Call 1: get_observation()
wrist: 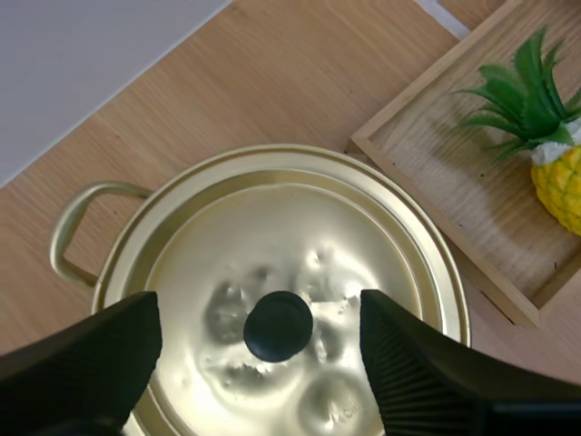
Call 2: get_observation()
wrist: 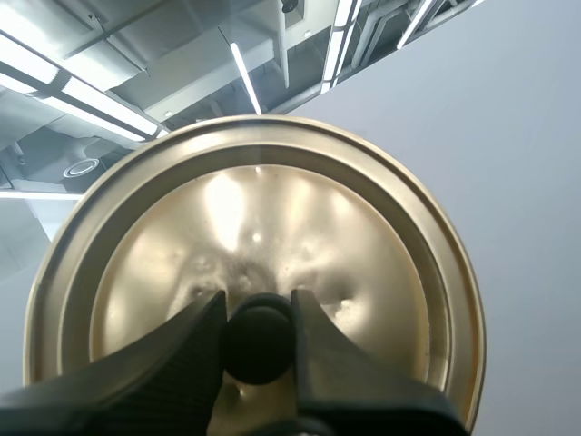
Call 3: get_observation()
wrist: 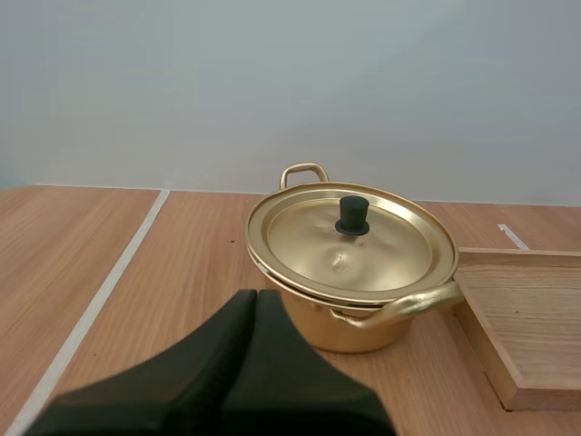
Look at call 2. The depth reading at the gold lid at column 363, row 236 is 5.9 in.
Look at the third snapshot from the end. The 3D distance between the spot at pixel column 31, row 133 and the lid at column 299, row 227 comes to 8.7 in.
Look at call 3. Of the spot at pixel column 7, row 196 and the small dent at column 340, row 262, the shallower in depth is the small dent at column 340, row 262.
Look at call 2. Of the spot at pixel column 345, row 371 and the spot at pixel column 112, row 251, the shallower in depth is the spot at pixel column 345, row 371.
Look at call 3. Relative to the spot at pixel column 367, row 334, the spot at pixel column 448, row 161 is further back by 8.9 in.
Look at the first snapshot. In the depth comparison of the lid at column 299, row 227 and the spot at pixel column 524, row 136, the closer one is the lid at column 299, row 227.
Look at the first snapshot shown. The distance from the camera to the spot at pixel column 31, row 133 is 10.0 in.
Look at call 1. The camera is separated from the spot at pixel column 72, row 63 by 10.5 in.
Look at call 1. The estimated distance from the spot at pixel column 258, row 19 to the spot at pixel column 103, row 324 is 10.1 in.
